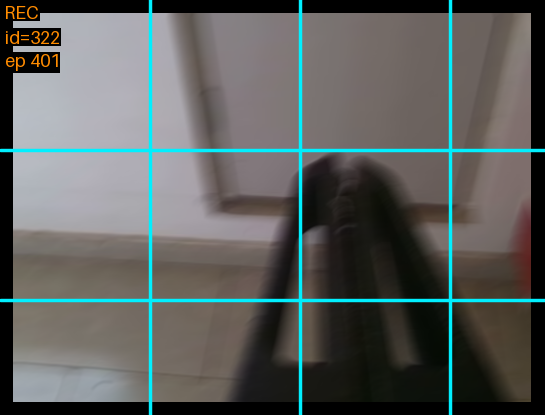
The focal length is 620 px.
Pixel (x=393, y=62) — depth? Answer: About 42.6 in from the camera.
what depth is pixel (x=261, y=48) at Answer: Depth: 43.1 in.
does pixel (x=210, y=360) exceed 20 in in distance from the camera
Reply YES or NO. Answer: YES
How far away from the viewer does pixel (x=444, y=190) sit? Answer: That's 51.2 in.
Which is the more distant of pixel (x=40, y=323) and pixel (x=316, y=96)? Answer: Pixel (x=40, y=323) is further away.
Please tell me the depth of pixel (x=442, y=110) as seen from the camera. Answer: That's 45.2 in.
